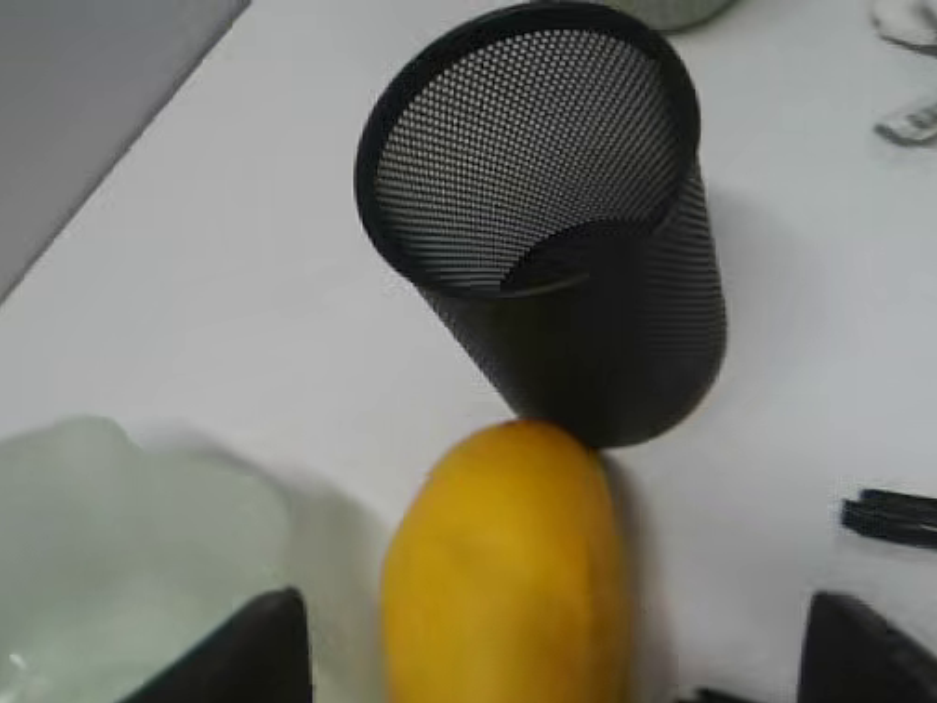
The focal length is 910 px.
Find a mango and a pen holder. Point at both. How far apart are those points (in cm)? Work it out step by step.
Mango: at (502, 651), depth ≈ 20.9 cm
Pen holder: at (549, 224), depth ≈ 29.3 cm
Offset across the image ≈ 11.6 cm
Depth offset = 29.3 - 20.9 = 8.4 cm
Total distance = √(offset across the image² + depth offset²) = √(11.6² + 8.4²) = 14.3 cm
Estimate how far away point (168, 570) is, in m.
0.283
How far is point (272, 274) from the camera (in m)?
0.342
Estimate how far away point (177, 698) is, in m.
0.090
